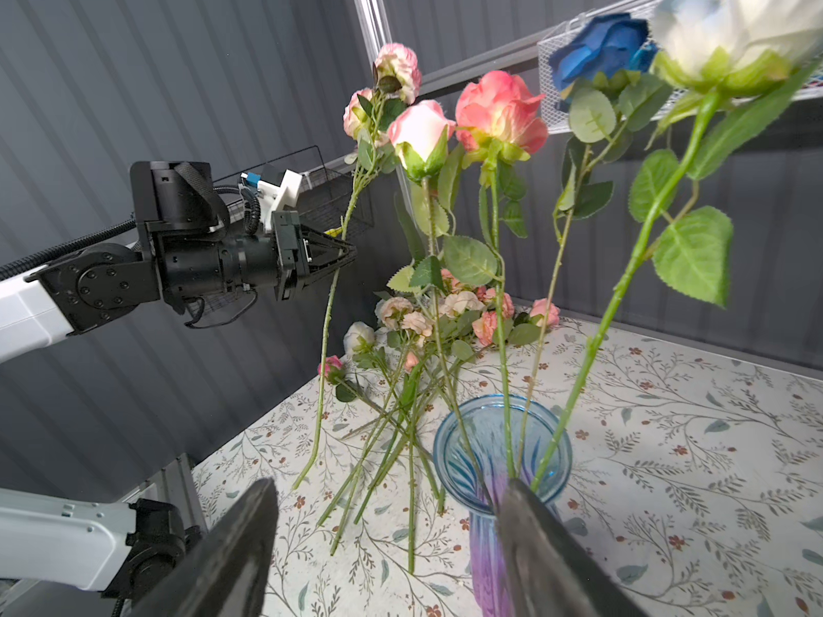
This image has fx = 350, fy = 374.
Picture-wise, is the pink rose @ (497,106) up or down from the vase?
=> up
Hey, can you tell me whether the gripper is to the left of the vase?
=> yes
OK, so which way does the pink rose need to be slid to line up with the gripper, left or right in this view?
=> left
